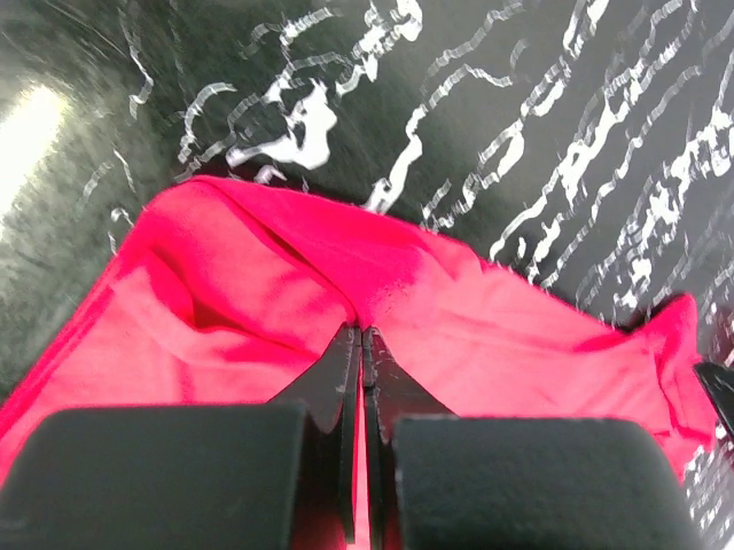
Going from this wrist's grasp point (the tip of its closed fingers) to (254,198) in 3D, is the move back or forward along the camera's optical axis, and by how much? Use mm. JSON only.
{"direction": "forward", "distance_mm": 60}

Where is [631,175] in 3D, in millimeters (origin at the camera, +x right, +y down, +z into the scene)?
(194, -76, 327)

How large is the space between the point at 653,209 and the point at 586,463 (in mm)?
387

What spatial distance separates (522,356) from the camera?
33.3 cm

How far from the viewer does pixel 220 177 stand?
8.18 inches

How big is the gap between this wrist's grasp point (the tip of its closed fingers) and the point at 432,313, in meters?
0.141

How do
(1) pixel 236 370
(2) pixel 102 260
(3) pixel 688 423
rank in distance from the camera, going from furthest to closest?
(3) pixel 688 423, (1) pixel 236 370, (2) pixel 102 260

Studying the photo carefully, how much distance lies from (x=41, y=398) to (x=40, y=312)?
4.1cm

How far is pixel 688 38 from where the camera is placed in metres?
0.310

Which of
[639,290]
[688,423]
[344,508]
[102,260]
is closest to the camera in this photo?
[344,508]

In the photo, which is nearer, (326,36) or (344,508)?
(344,508)

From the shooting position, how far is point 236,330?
0.234 metres

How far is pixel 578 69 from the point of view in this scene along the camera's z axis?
0.908ft

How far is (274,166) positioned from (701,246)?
38.7 cm

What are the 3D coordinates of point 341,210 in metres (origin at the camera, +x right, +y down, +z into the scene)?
(-0.014, -0.036, 0.231)

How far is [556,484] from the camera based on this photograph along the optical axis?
30mm

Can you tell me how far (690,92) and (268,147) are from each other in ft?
1.041

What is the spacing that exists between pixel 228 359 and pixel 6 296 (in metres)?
0.100

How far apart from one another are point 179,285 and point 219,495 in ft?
0.655

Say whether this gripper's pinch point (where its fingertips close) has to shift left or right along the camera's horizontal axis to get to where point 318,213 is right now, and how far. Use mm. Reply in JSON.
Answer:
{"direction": "left", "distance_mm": 23}

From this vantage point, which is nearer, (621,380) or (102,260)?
(102,260)

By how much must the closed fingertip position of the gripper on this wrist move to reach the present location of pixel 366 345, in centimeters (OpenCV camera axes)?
(0.1, -0.1, -2.7)

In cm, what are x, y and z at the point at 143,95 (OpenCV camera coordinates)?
(-9.4, -7.7, 18.5)

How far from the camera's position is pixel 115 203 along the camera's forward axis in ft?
0.632

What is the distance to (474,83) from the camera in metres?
0.249

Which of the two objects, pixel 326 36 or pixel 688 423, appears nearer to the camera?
pixel 326 36

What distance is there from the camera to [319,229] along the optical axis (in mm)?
227
